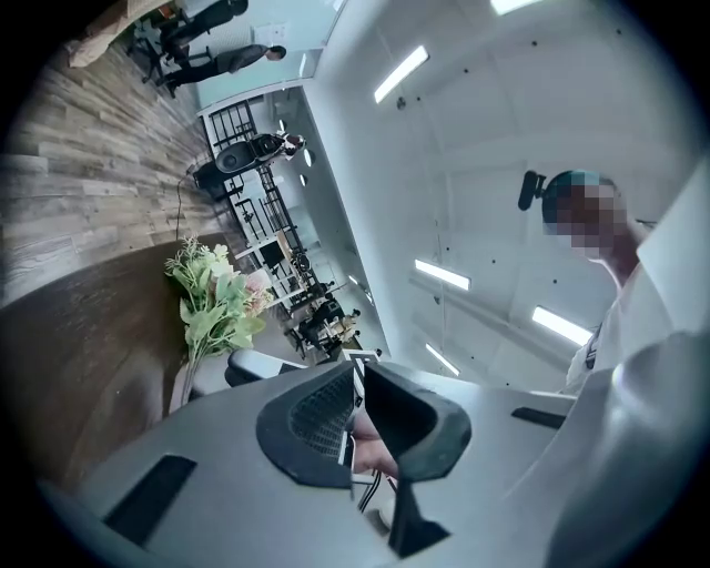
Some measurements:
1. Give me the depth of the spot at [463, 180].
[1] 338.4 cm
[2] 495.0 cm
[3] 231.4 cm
3
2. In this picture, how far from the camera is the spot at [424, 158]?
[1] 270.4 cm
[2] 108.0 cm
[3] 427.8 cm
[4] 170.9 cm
1
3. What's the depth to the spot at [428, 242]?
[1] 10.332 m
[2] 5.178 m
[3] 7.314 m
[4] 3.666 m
4
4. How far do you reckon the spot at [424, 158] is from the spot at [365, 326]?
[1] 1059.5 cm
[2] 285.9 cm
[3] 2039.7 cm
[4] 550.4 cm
4
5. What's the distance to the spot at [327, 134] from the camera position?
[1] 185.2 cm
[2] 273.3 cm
2
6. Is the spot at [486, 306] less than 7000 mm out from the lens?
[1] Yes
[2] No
1
